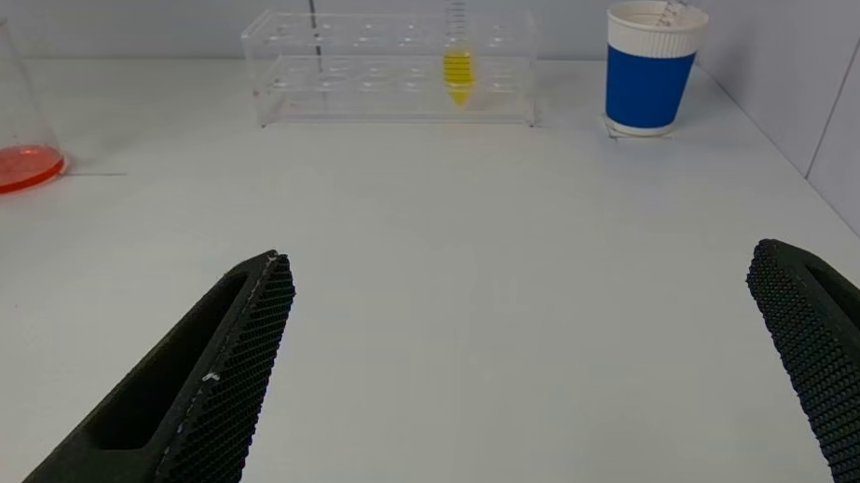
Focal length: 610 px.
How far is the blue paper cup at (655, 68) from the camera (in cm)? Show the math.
Actual size: about 10.9 cm
Edges: (654, 135), (658, 1)
Size in the image = sqrt((658 - 654)^2 + (135 - 1)^2) = 134 px
Depth = focal length * actual size / size in the image = 610 * 10.9 / 134 = 49.6 cm
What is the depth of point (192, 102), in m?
0.555
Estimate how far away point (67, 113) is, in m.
0.535
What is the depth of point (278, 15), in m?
0.609
